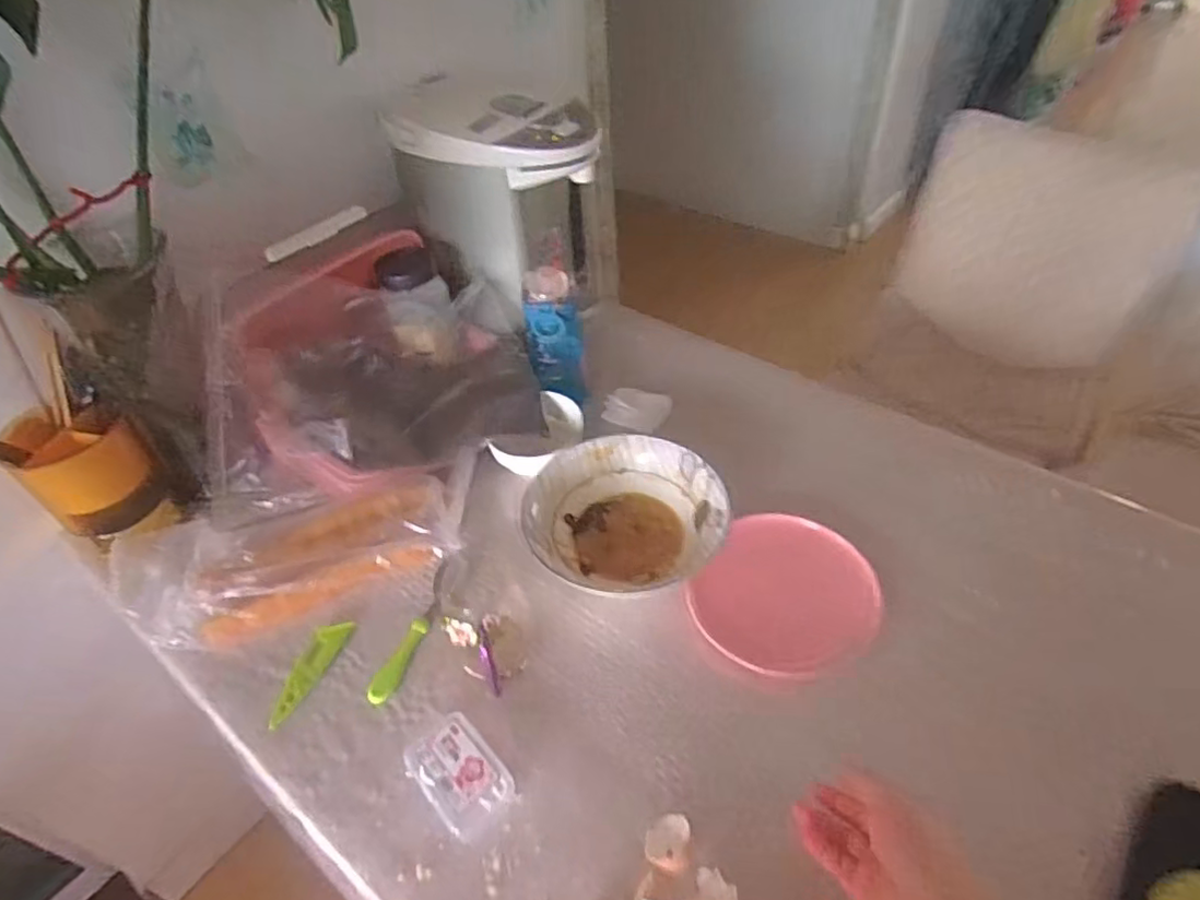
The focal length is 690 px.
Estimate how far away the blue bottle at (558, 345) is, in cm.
87.4
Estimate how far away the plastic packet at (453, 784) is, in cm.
57.9
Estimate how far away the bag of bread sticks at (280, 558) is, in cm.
74.7
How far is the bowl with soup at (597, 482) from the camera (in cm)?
74.0
